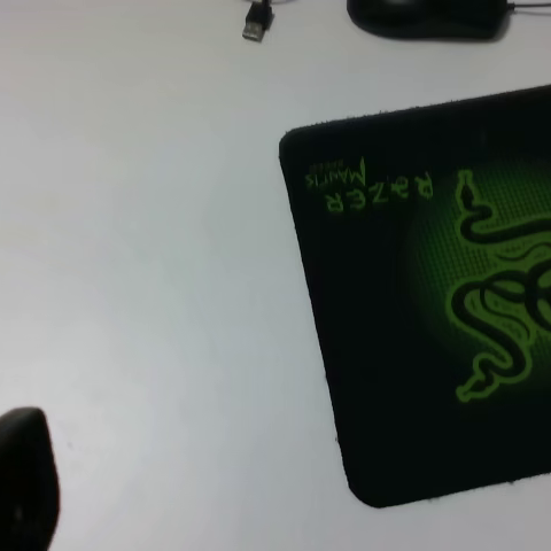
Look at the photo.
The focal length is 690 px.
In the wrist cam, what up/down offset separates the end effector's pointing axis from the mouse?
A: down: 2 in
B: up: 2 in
B

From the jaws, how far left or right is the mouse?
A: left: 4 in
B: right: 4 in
B

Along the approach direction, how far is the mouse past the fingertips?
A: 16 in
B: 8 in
A

